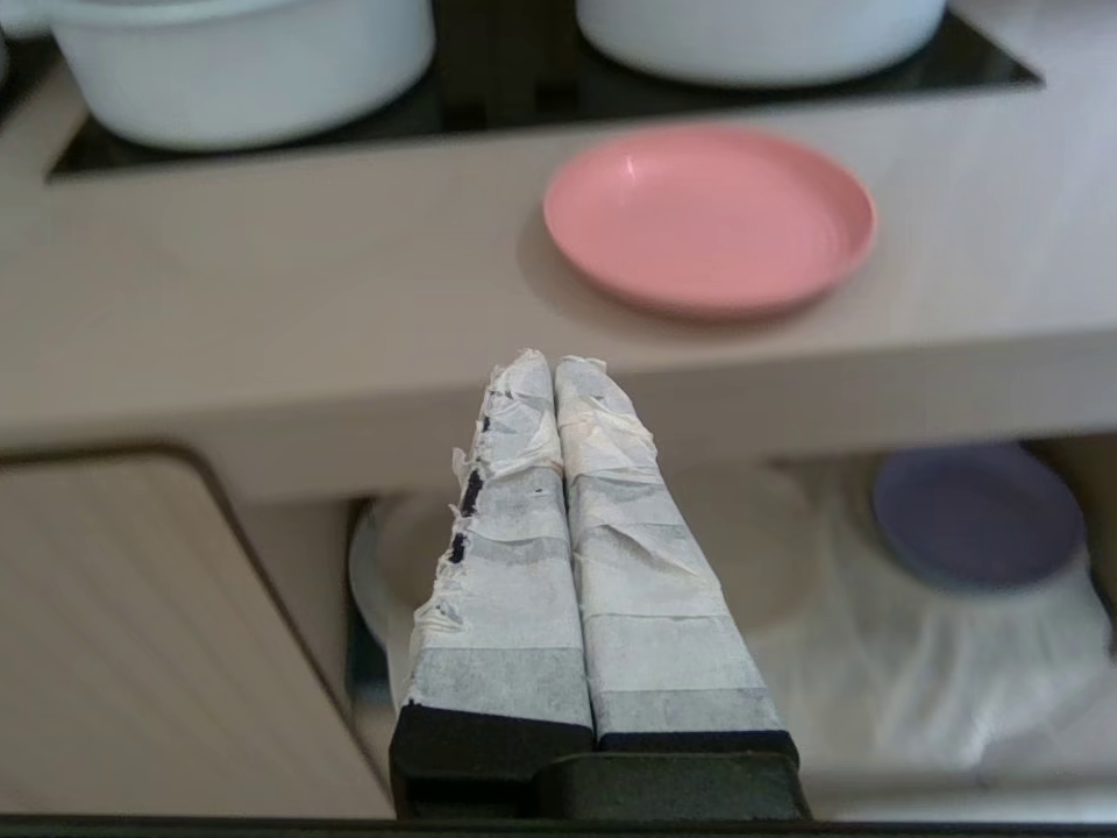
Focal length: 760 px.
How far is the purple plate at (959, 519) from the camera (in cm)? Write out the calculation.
Actual size ≈ 19.7 cm
Opposite edges: (879, 525), (1081, 511)
Size in pixels = √((1081 − 879)² + (525 − 511)²) = 202 px
Depth = focal length × actual size / size in pixels = 760 × 19.7 / 202 = 74.1 cm
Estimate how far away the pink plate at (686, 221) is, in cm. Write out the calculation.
Actual size ≈ 19.5 cm
Opposite edges: (547, 221), (876, 221)
Size in pixels = 876 − 547 = 329 px
Depth = focal length × actual size / size in pixels = 760 × 19.5 / 329 = 45.0 cm
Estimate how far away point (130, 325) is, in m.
0.480
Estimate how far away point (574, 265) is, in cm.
44.4
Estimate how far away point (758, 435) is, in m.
0.464
